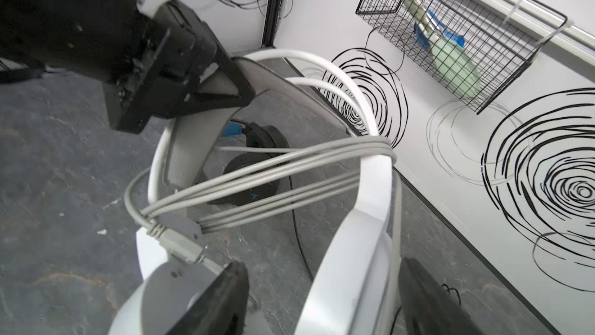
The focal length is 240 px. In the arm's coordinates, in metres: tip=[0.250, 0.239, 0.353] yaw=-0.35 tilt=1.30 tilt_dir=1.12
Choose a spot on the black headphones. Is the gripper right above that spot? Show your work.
Black headphones: pixel (264, 136)
Going straight down, the gripper lands at: (317, 273)
Offset right in the picture ~ -0.026 m
Offset up in the picture ~ 0.299 m
Picture right, in the arm's axes = (cos(yaw), sin(yaw)) = (cos(-0.35), sin(-0.35)) = (0.939, -0.343)
Picture up, in the arm's axes = (-sin(yaw), cos(yaw)) = (0.343, 0.939)
Move = offset right * picture right + offset up * picture up = -0.026 * (0.939, -0.343) + 0.299 * (0.343, 0.939) = (0.078, 0.290) m
Target = tip + move = (0.250, 0.239) + (0.078, 0.290) = (0.328, 0.529) m
Length of the move = sqrt(0.078**2 + 0.290**2) = 0.300 m
Lined up (within 0.02 m)? 0.300 >= 0.02, so no
